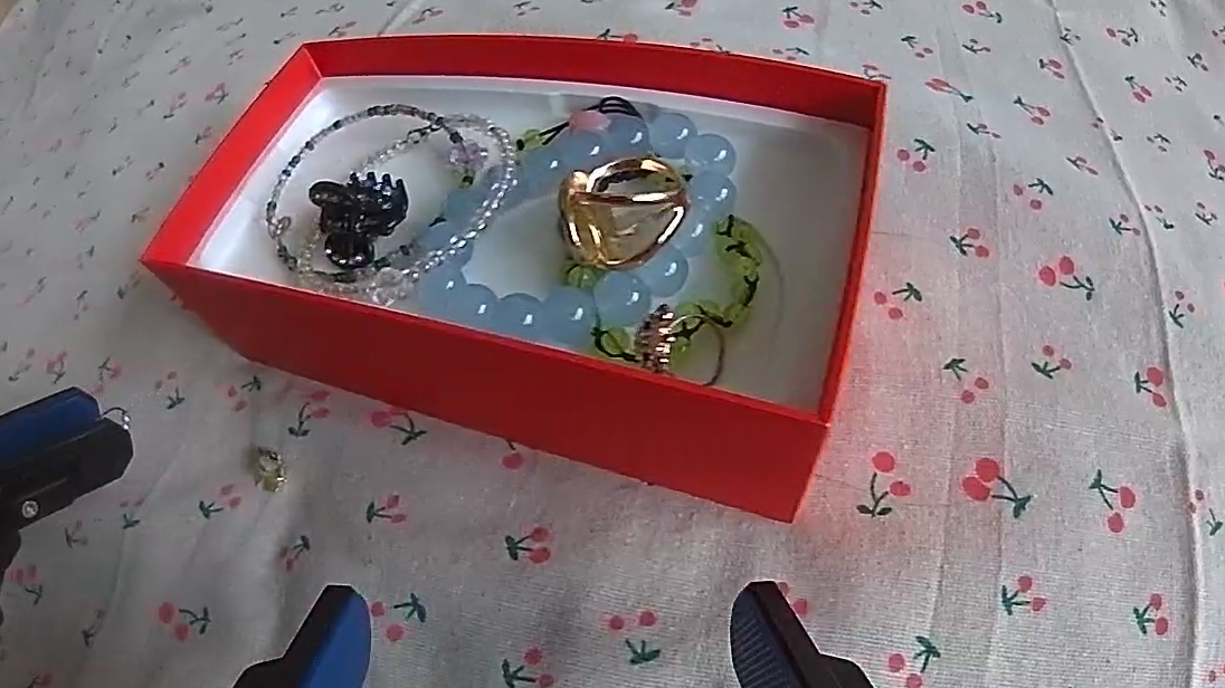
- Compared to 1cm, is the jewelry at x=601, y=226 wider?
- yes
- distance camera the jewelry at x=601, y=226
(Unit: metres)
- 0.141m
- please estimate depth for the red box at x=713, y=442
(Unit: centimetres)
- 12.7cm
